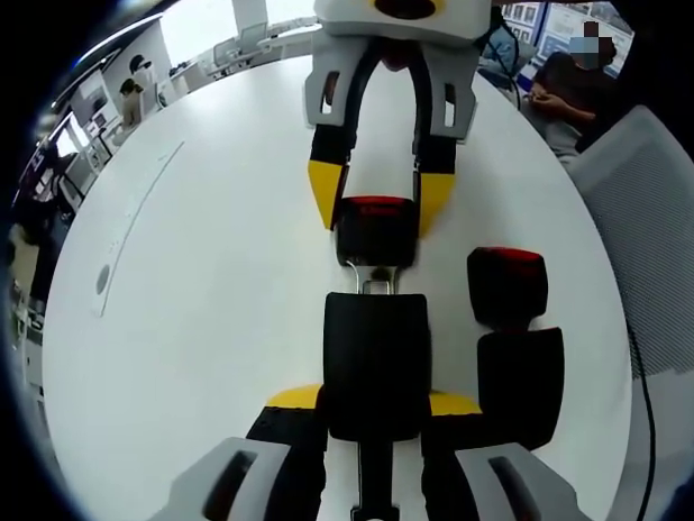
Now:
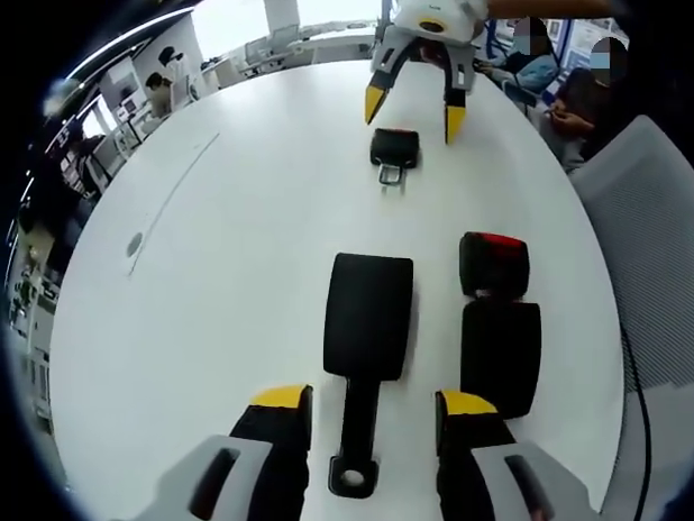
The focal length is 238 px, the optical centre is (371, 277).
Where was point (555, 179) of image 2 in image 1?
[554, 174]
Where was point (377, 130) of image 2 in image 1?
moved
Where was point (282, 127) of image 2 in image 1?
[250, 131]
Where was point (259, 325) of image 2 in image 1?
[244, 379]
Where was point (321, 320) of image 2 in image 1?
[315, 371]
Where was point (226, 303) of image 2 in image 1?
[202, 353]
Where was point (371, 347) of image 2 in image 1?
[381, 408]
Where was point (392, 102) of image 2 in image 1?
[372, 96]
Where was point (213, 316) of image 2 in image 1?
[191, 368]
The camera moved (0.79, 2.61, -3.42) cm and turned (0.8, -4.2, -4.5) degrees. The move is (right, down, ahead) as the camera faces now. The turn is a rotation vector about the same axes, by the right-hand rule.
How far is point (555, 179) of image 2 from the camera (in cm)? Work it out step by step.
In image 1: (554, 174)
Lens distortion: too large to triangulate
Depth by eye ~ 24.4 cm
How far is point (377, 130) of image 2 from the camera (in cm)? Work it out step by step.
In image 1: it moved, so can't triangulate
Depth by eye ~ 23.1 cm
